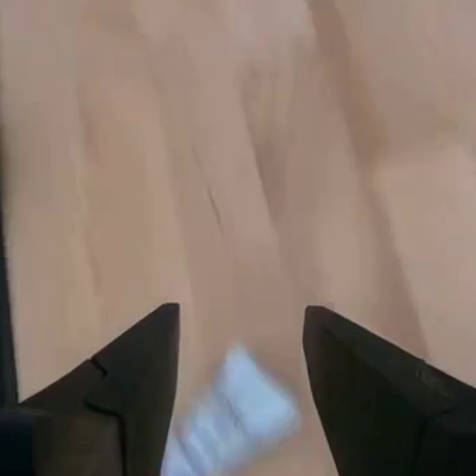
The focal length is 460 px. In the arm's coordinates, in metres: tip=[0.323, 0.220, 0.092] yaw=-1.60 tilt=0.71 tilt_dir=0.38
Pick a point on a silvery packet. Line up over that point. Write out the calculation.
Silvery packet: pixel (226, 409)
Spot straight below the gripper: (305, 345)
Error right in the image: about -0.033 m
Error up in the image: about -0.026 m
Image right, in the arm's axes = (cos(yaw), sin(yaw)) = (cos(-1.60), sin(-1.60)) = (-0.029, -1.000)
Image up, in the arm's axes = (-sin(yaw), cos(yaw)) = (1.000, -0.029)
Move = error right * image right + error up * image up = -0.033 * (-0.029, -1.000) + (-0.026) * (1.000, -0.029) = (-0.025, 0.034) m
New position = tip + move = (0.323, 0.220) + (-0.025, 0.034) = (0.298, 0.254) m
Distance to move = sqrt((-0.025)^2 + 0.034^2) = 0.042 m
Lined up before moving (within 0.02 m)? 0.042 >= 0.02, so no
